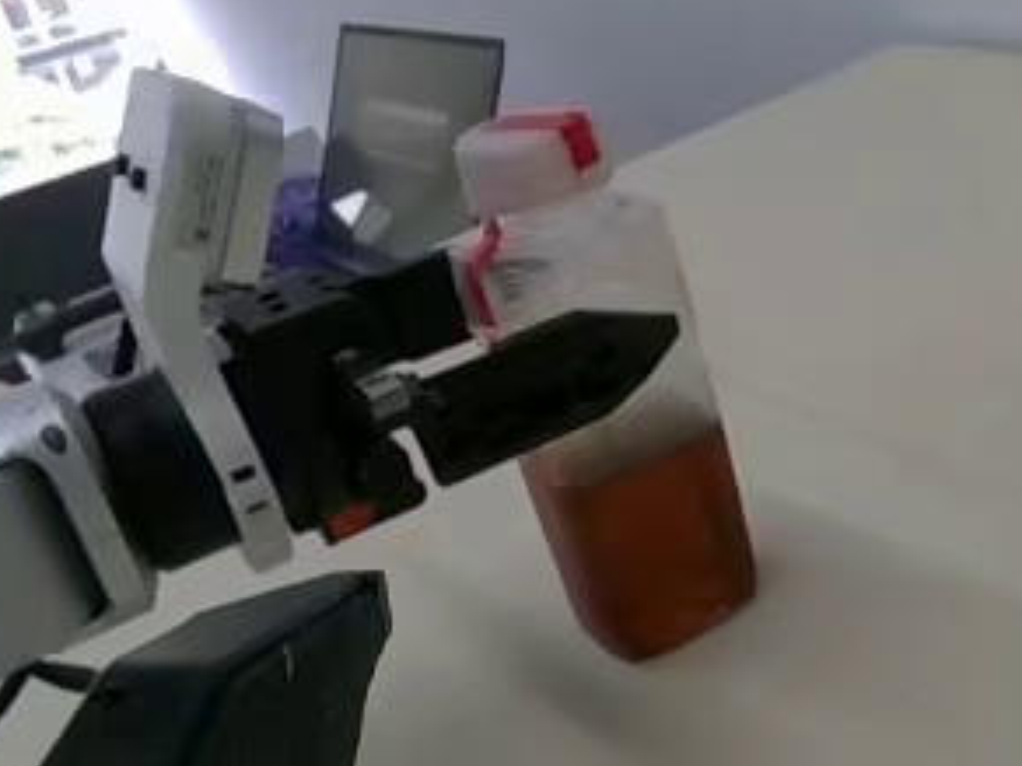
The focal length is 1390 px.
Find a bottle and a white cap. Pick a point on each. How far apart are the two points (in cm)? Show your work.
Bottle: pixel (635, 494), depth ~ 40.7 cm
White cap: pixel (526, 162), depth ~ 37.2 cm
Difference in the image plane ~ 9.4 cm
Depth difference = 40.7 - 37.2 = 3.5 cm
Total distance = sqrt(difference in the image plane**2 + depth difference**2) = sqrt(9.4**2 + 3.5**2) = 10.0 cm
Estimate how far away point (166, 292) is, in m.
0.31
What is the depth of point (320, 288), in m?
0.36
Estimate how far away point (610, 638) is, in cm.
42.6
